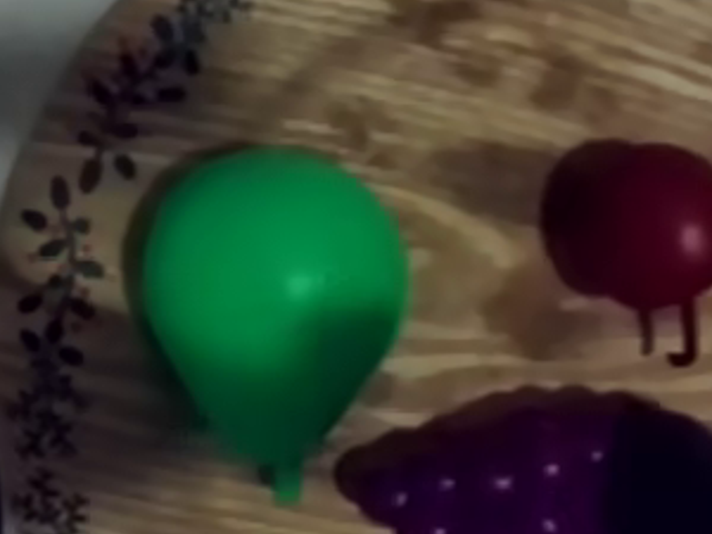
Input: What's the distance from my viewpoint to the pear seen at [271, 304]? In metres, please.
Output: roughly 0.216 m
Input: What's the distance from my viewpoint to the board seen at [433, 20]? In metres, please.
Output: roughly 0.272 m
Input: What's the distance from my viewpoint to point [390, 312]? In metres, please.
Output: roughly 0.228 m
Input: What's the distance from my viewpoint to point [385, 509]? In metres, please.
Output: roughly 0.262 m
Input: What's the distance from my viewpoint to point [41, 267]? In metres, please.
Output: roughly 0.252 m
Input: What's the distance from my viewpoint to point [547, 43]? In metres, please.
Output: roughly 0.281 m
